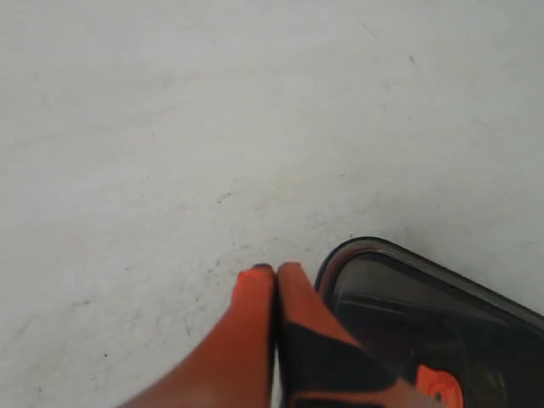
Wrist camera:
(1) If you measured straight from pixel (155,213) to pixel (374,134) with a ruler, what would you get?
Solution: 216 mm
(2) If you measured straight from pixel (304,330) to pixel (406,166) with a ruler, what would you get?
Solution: 340 mm
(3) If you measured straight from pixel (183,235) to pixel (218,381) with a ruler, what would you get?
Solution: 239 mm
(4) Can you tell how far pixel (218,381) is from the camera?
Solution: 65 mm
